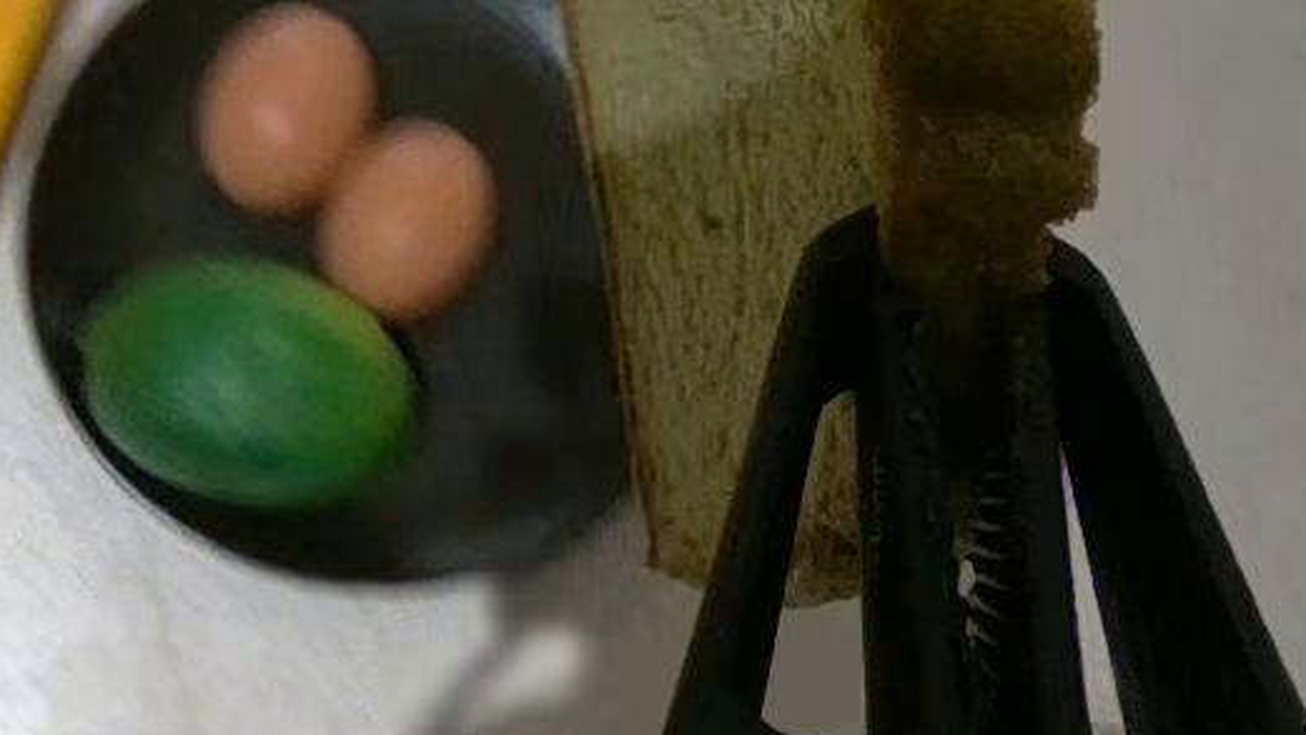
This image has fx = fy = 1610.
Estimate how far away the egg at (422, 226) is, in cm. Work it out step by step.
Real size ≈ 4.3 cm
Endpoints: (343, 173), (480, 265)
Size in pixels = √((480 - 343)² + (265 - 173)²) = 165 px
Depth = focal length · real size / size in pixels = 1610 · 4.3 / 165 = 42.0 cm
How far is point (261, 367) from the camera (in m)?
0.383
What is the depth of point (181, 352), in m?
0.381
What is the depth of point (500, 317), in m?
0.473
